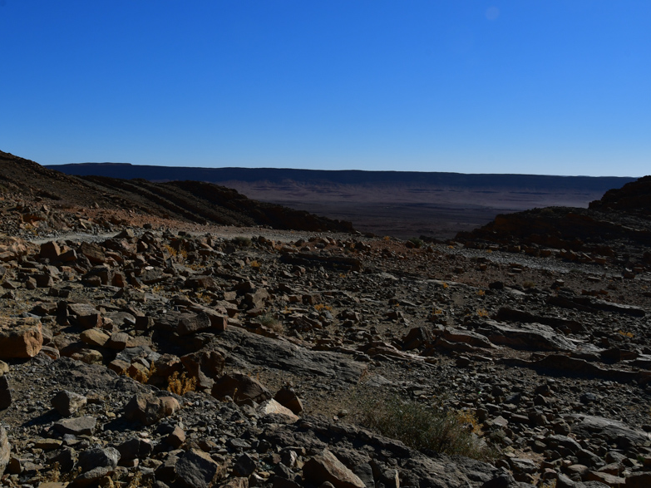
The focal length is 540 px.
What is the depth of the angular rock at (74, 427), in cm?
433.2
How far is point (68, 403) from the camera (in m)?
4.641
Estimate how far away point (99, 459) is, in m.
3.803
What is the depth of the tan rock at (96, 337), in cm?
692.2
